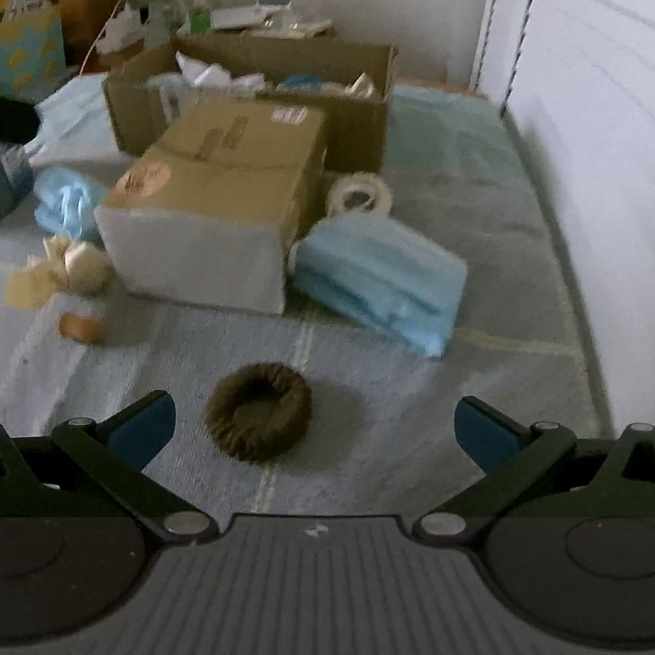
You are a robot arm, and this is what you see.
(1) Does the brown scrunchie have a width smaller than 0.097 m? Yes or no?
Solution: yes
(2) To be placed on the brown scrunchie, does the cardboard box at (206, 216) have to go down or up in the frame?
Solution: down
